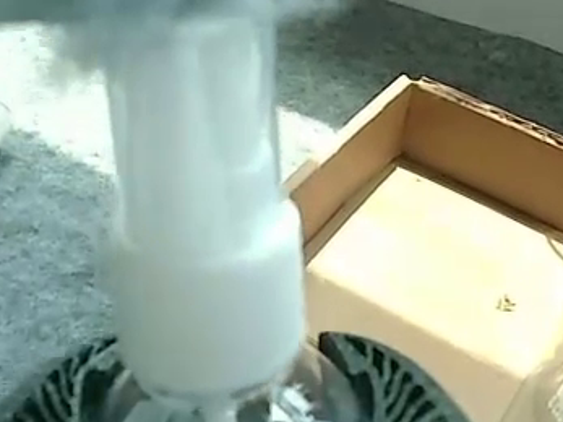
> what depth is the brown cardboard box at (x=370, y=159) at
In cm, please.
32.0
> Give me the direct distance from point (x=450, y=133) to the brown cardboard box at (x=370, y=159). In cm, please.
4.0
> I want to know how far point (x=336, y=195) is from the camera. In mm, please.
302
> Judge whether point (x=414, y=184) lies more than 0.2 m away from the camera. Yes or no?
Yes.
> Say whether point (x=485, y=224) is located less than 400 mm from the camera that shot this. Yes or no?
Yes.
